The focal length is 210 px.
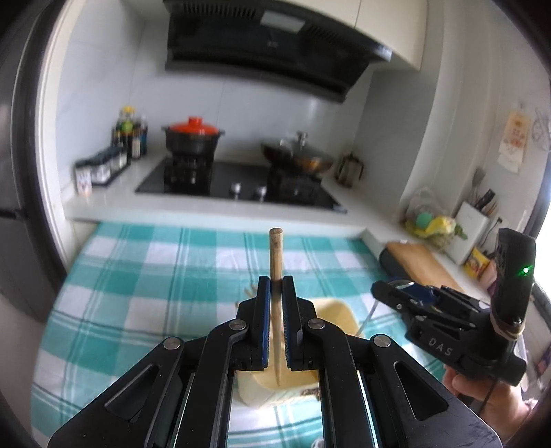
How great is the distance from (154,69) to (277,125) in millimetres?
717

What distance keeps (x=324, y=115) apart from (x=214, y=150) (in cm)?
64.7

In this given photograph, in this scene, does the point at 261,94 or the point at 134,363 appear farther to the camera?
the point at 261,94

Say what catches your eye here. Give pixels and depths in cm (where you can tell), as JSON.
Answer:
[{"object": "cream utensil holder", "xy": [335, 312], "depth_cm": 30.3}, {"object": "wooden chopstick", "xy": [276, 255]}]

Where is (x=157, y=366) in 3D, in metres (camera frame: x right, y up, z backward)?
(-0.038, -0.045, -0.051)

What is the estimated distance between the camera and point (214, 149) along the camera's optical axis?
30.05 inches

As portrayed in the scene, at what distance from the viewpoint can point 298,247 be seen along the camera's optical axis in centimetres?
61.4

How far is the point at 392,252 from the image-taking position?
58.9cm

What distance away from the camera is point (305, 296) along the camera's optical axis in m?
0.47

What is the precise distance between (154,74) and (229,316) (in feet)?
3.56

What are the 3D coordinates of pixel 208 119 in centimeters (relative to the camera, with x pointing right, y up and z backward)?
(-31.9, 53.5, -91.3)

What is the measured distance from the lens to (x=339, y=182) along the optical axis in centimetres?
114.7

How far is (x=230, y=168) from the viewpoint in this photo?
3.036ft

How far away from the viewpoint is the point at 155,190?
593 mm

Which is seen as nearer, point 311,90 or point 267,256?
point 267,256

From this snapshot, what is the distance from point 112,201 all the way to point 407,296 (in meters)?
0.70

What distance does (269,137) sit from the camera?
1035mm

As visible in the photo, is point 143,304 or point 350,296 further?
point 350,296
